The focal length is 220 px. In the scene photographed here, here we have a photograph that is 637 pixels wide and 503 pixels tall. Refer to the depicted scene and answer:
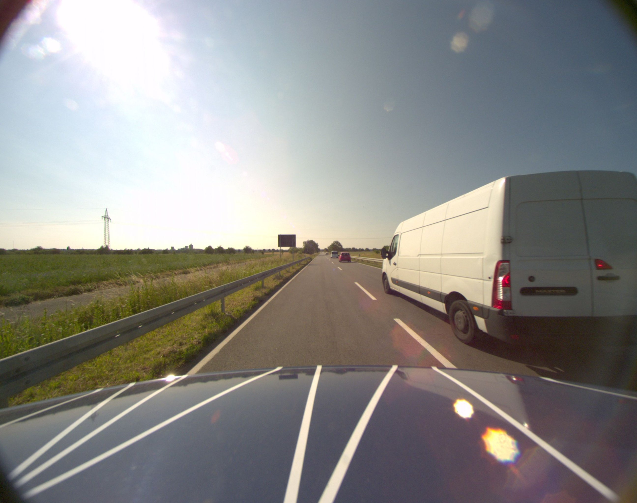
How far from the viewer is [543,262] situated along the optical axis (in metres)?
2.20

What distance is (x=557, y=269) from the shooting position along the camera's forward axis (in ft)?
6.74

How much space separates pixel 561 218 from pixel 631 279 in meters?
0.71

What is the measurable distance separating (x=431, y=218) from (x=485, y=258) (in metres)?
1.95

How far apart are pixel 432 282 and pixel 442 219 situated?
3.98 feet

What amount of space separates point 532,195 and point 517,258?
687 millimetres

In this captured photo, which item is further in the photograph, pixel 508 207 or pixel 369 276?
pixel 369 276

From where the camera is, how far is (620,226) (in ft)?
5.38

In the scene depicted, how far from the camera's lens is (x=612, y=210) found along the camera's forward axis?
5.61 feet

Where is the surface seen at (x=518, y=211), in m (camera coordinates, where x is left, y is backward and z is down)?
(-2.25, -2.53, -0.48)

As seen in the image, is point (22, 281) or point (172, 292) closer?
point (172, 292)

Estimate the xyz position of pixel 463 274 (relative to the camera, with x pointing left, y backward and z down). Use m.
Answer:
(-2.18, -3.38, 0.32)

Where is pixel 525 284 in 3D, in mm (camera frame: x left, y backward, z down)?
(-2165, -2357, 318)

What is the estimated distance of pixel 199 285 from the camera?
28.4 feet

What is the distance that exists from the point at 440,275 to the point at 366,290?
542 cm

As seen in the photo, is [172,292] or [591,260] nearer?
[591,260]

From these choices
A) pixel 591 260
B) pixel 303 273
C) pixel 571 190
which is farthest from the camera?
pixel 303 273

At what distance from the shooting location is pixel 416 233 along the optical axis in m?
5.31

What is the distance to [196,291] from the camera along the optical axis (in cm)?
830

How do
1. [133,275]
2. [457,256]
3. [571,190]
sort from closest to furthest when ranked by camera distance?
[571,190] → [457,256] → [133,275]

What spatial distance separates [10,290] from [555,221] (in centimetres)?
1428

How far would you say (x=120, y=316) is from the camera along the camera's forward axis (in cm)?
460

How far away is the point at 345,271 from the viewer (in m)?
18.5
